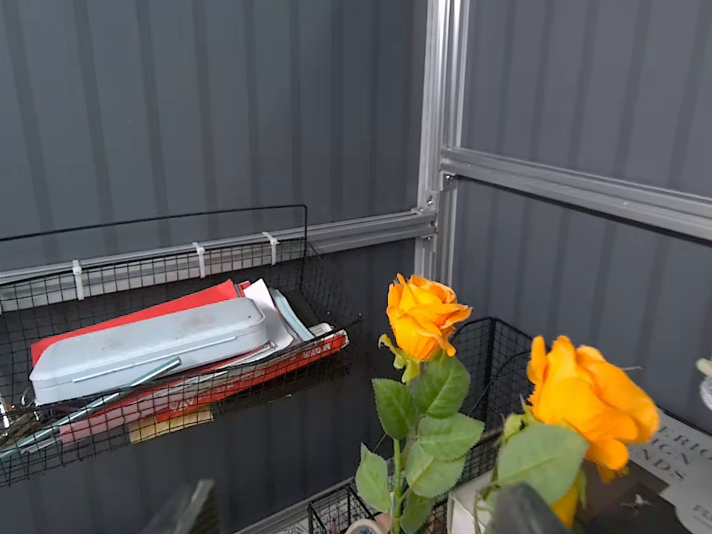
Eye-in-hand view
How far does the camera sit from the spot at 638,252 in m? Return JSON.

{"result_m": 0.510}

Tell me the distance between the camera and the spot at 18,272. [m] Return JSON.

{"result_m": 0.485}

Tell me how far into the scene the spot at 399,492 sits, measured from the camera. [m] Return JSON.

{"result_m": 0.369}

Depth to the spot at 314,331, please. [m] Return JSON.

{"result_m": 0.534}

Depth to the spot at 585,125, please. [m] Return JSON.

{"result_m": 0.529}

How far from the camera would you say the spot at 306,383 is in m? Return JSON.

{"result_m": 0.531}

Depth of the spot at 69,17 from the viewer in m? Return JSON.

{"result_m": 0.446}

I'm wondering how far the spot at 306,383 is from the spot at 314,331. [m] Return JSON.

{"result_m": 0.052}

